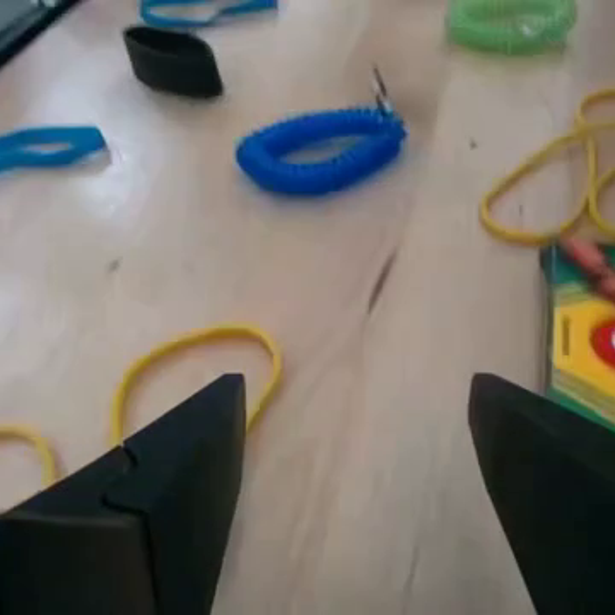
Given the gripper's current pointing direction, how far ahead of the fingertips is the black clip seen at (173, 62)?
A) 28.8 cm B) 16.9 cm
B
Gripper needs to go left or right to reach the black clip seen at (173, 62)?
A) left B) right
A
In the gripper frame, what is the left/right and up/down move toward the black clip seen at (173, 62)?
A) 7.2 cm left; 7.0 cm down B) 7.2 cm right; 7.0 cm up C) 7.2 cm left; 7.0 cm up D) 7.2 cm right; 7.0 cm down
C
